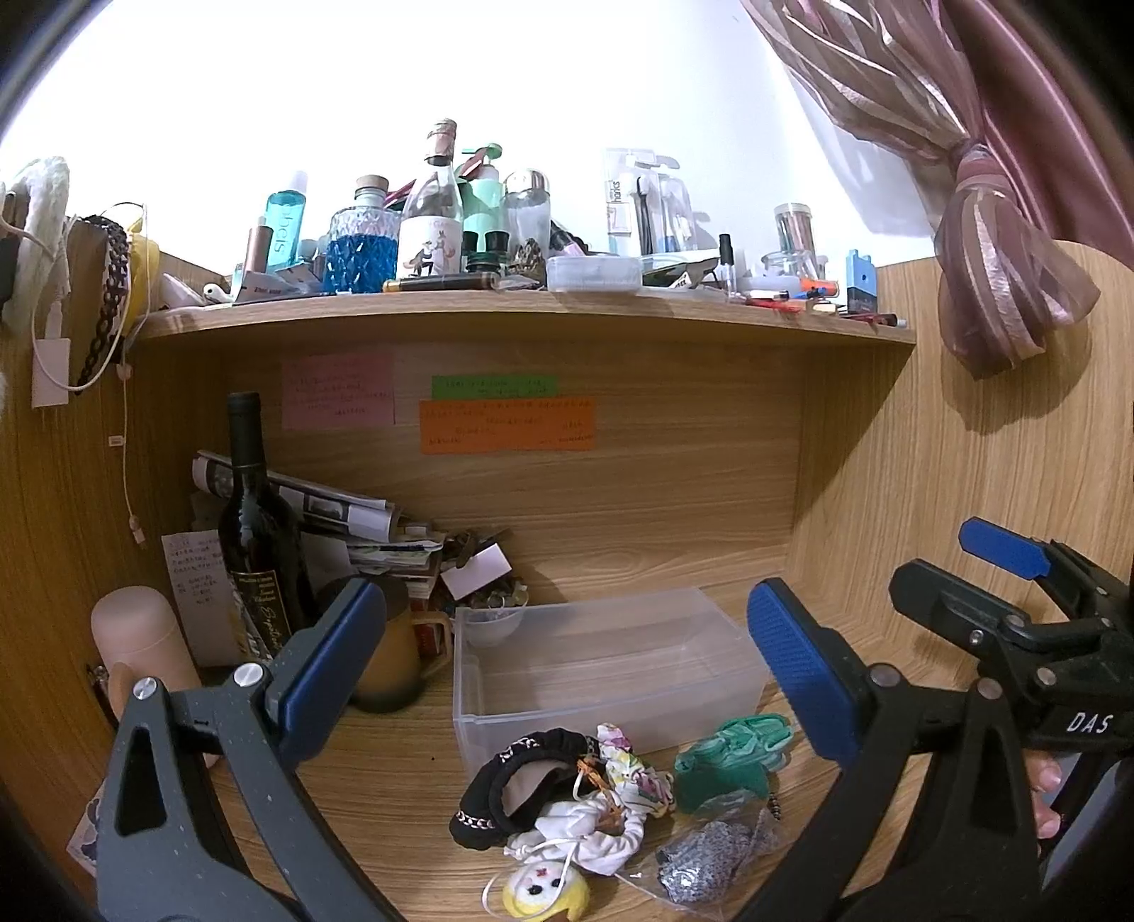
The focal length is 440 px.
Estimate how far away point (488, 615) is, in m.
0.404
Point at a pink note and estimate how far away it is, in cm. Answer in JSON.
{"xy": [348, 389], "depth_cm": 45.6}
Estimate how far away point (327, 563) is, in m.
0.356
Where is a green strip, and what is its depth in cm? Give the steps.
Location: (446, 385)
Edges: (431, 387), (557, 386)
Apparent size = sqrt((557 - 431)^2 + (387 - 386)^2) = 126 px
Physical size ≈ 14.6 cm
Depth = focal length * physical size / apparent size = 440 * 14.6 / 126 = 51.0 cm
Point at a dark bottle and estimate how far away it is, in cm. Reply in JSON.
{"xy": [261, 549], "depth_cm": 26.0}
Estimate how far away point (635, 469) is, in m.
0.545
